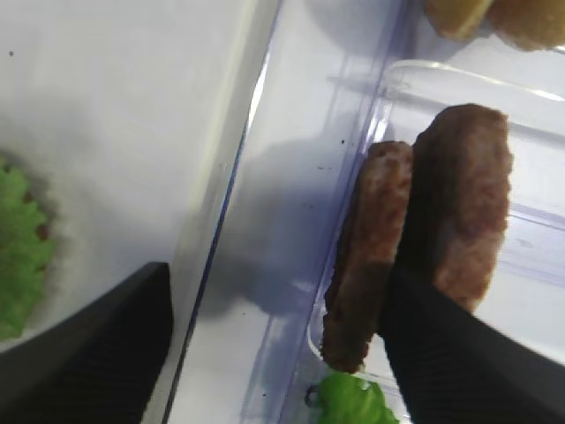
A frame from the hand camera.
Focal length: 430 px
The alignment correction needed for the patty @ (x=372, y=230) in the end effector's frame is three centimetres right and one centimetre up.
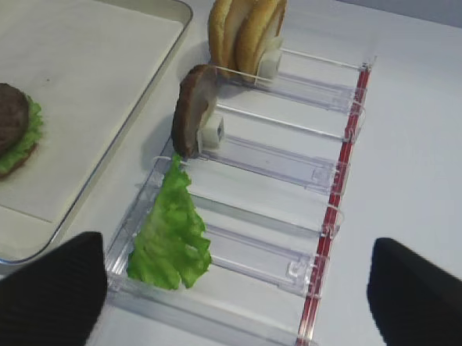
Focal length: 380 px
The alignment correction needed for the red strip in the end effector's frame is six centimetres right and sixteen centimetres down.
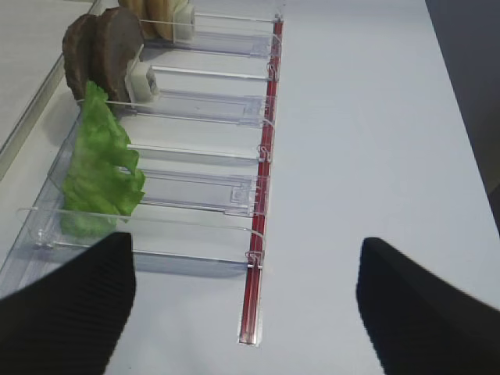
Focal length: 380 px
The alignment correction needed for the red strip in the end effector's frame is zero centimetres right and twelve centimetres down.
